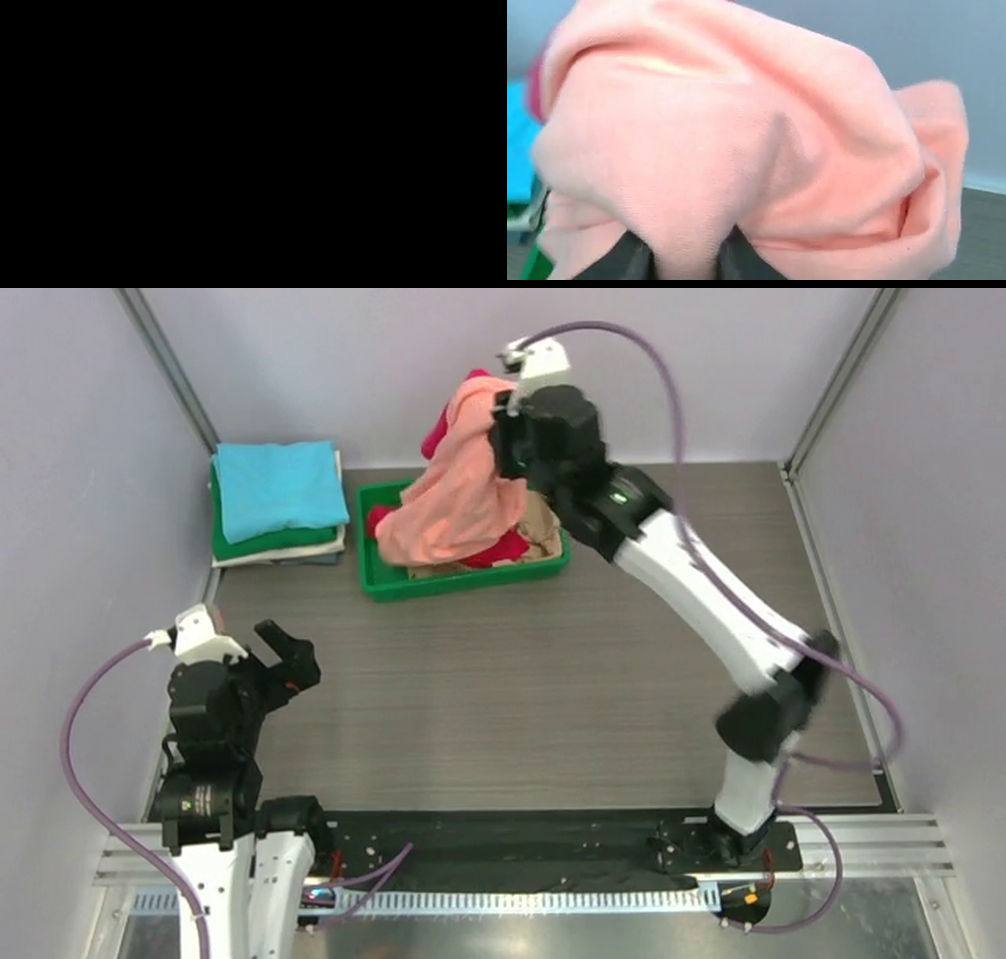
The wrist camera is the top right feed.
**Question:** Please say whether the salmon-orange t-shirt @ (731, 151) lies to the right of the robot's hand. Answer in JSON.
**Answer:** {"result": true}

